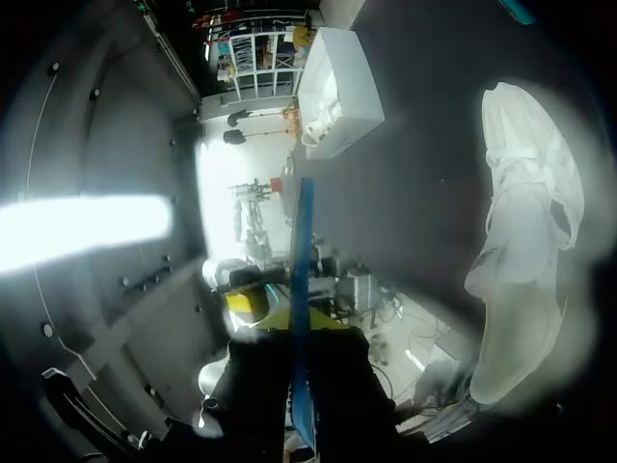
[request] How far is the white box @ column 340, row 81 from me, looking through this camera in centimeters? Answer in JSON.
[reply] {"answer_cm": 32.4}
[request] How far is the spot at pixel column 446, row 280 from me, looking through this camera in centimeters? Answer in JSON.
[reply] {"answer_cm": 26.3}
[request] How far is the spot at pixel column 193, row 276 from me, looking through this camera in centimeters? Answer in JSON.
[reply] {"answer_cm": 433.0}
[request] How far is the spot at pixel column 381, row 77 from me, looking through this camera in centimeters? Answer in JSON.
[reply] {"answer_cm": 30.9}
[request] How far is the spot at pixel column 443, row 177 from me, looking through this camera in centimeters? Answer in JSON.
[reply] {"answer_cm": 24.2}
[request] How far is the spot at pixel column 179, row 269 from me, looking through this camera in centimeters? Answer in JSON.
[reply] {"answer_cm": 357.8}
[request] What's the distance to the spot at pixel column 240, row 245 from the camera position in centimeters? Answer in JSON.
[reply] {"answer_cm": 154.6}
